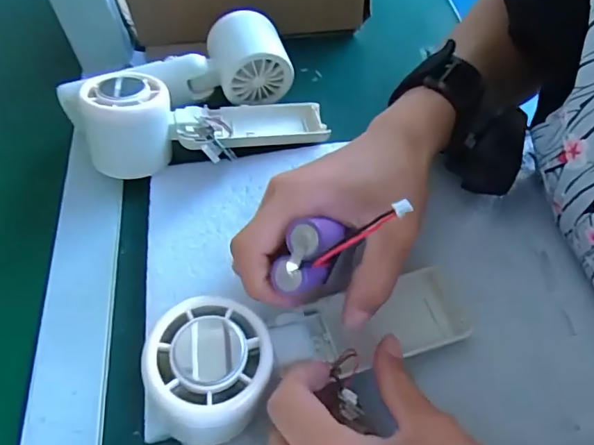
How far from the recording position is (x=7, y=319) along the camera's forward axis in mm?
628

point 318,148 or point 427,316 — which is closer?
point 427,316

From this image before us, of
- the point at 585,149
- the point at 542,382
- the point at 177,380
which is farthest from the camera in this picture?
the point at 542,382

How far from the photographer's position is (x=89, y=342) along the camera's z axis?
0.952 feet

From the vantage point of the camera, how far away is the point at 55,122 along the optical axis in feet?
1.331

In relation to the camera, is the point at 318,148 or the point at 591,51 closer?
the point at 591,51

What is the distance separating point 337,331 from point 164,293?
0.105m

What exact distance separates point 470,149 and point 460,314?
10.2 centimetres

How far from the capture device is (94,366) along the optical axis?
0.930ft

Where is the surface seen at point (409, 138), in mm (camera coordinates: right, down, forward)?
(62, -47, 267)

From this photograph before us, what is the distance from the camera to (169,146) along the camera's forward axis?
1.131 ft

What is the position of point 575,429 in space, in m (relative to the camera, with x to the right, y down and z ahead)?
(0.141, 0.104, 0.252)

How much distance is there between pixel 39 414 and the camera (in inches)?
10.65

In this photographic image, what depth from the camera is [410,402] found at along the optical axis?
0.219 metres

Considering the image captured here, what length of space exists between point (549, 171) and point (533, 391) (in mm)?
119

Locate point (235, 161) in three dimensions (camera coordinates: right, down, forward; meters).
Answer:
(-0.043, -0.044, 0.346)

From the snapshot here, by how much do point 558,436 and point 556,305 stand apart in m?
0.070

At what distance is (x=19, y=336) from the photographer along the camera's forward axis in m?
0.632

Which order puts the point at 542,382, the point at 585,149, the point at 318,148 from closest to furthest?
the point at 585,149
the point at 542,382
the point at 318,148

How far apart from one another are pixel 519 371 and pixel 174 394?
182 mm

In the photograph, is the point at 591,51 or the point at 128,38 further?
the point at 128,38

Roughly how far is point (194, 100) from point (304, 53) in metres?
0.105

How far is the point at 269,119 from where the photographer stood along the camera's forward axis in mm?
371
